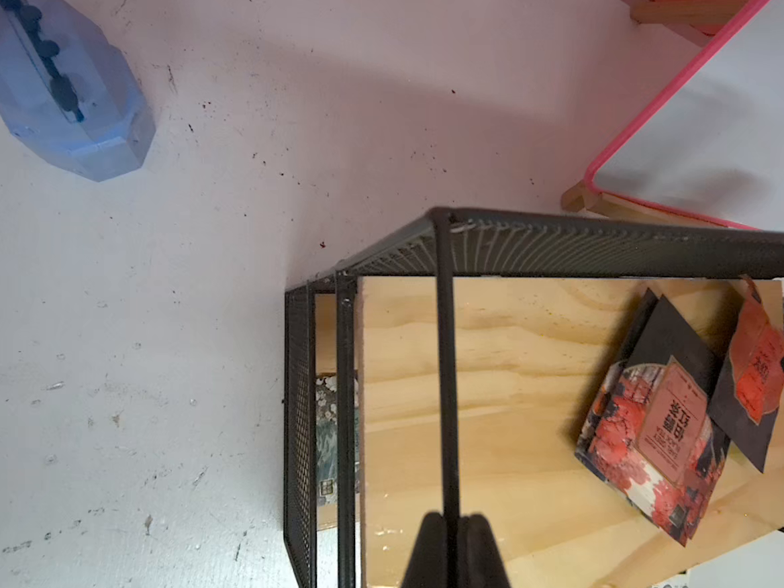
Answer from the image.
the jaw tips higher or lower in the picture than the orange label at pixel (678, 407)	lower
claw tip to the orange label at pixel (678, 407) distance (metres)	0.18
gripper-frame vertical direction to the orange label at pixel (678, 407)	down
